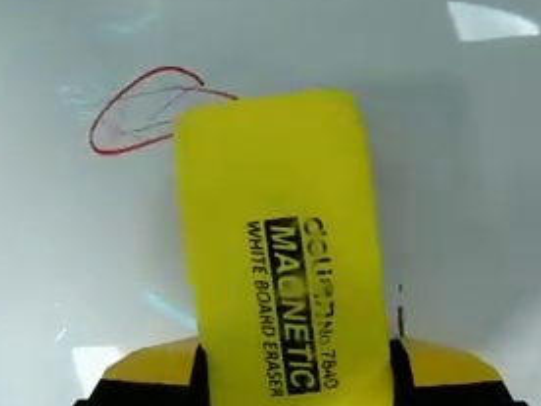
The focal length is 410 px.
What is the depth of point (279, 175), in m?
0.098
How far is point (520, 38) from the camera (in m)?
0.139
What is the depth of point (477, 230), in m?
0.126
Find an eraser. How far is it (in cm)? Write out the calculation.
Pixel: (281, 279)
Edges: (195, 303), (383, 283)
Size in pixels = √((383 - 195)² + (303 - 283)²) = 189 px
True size ≈ 4.5 cm
Depth = focal length · true size / size in pixels = 410 · 4.5 / 189 = 9.8 cm
